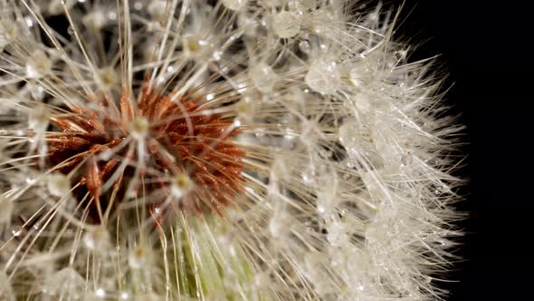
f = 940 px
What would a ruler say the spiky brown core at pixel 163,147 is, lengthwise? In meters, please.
Approx. 0.014 meters.
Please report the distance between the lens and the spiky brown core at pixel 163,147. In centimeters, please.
Approx. 6.8 centimeters.
